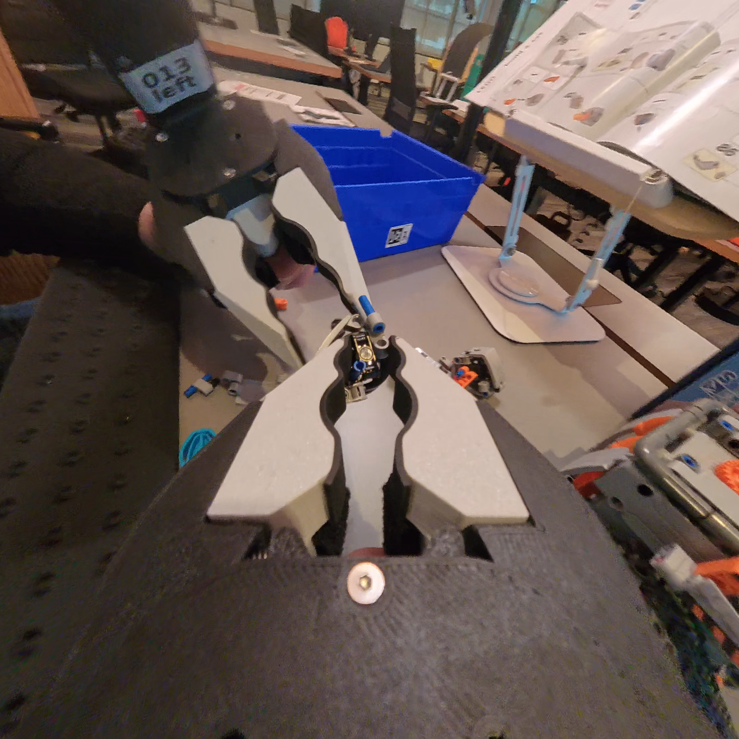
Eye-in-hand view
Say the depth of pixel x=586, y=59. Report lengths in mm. Around 346 millimeters.
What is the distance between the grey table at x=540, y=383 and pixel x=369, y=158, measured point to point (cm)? I get 47.0 centimeters.
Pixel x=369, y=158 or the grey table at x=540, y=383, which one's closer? Pretty sure it's the grey table at x=540, y=383.
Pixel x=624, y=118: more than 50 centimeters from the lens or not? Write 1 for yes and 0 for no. 0
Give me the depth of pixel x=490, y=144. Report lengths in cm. It's roughly 211.4 centimeters from the lens.
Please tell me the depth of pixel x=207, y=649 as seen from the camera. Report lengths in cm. Estimated at 4.3 centimeters.
